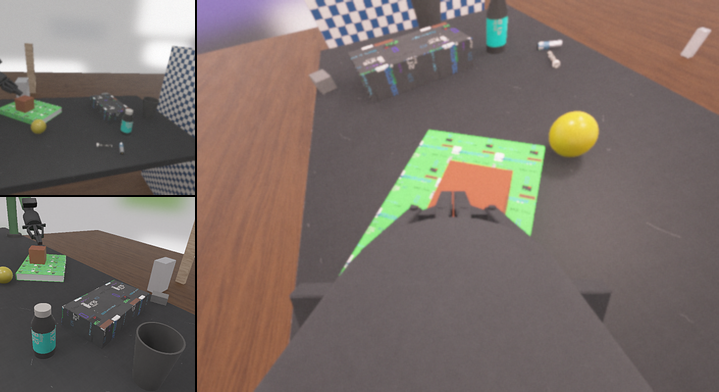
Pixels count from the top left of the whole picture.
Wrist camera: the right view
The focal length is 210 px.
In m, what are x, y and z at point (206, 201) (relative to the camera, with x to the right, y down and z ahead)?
(-1.767, 0.039, 1.493)

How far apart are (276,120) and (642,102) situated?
2.681 metres

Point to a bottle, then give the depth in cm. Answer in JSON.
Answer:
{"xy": [497, 25], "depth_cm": 45.6}

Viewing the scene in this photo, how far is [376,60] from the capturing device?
16.25 inches

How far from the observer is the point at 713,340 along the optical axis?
6.71 inches

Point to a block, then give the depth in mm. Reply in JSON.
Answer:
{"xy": [323, 81], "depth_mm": 458}

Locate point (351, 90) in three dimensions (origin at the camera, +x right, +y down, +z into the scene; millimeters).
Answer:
(-236, -234, 471)

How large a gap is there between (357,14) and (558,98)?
80.6cm

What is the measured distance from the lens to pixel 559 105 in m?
0.364

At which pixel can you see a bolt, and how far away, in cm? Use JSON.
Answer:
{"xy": [554, 63], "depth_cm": 42.9}

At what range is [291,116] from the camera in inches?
79.72

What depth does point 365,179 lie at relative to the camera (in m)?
0.312

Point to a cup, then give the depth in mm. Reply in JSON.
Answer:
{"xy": [426, 12], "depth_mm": 532}

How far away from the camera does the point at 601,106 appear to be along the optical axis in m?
0.351

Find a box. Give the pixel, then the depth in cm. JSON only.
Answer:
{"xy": [412, 60], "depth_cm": 40.8}

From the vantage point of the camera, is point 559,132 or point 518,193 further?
point 559,132

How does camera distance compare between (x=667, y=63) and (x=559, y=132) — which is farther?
(x=667, y=63)

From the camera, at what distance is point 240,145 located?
184.2 centimetres

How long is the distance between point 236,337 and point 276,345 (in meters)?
0.216

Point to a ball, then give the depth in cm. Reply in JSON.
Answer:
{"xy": [573, 134], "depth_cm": 25.5}

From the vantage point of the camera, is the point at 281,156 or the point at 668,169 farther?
the point at 281,156

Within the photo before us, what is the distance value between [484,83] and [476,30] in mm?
290

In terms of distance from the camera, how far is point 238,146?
183.8 centimetres
